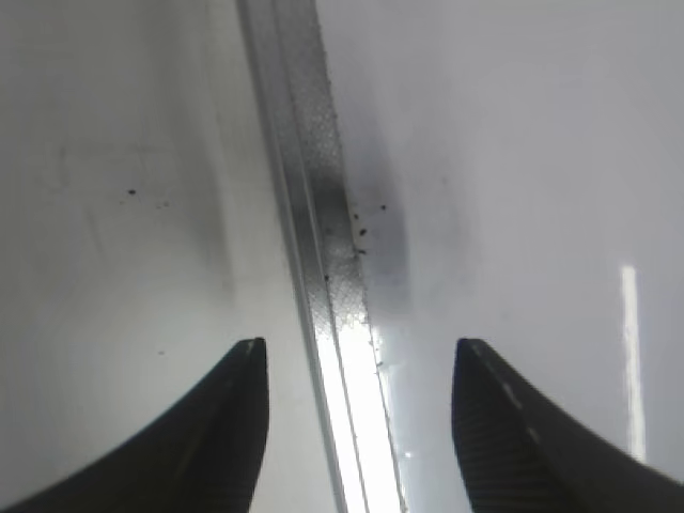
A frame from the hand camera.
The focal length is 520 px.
### Distance of point <459, 37> from camera < 30 cm?
Yes.

### does point <531, 234> sit closer to the lens than point <52, 168> does
No.

### What distance separates point <434, 34> from the camera in cm?
I'd estimate 13.9 cm.

### Can you tell how far point <314, 80> is from the camera in cm?
Maybe 13.5 cm.

### Tell me by how much point <642, 123> is farther from the camera than point <169, 412>. Report lengths in cm.
Point <642, 123> sits 6.8 cm further back.

### What's the straight distance from point <314, 80> over to point <434, 34> in cm?
Roughly 3.4 cm.

### Point <531, 234> and point <459, 37>: distance in cm?
I'd say 5.9 cm.

